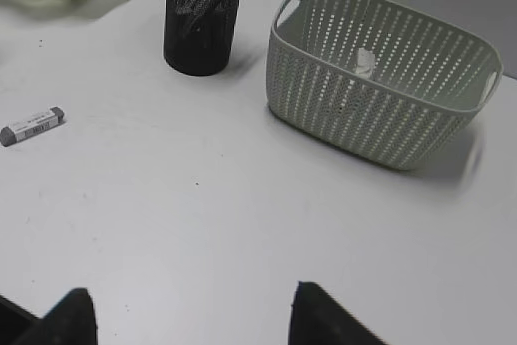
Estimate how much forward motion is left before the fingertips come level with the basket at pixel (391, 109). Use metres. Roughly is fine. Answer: Roughly 0.32 metres
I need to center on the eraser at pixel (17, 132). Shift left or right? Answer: Left
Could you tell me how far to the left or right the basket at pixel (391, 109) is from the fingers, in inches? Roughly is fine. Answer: Right: 7 inches
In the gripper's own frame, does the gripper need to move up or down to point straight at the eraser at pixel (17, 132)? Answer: Down
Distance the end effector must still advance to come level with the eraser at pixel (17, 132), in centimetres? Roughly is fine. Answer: Roughly 35 centimetres
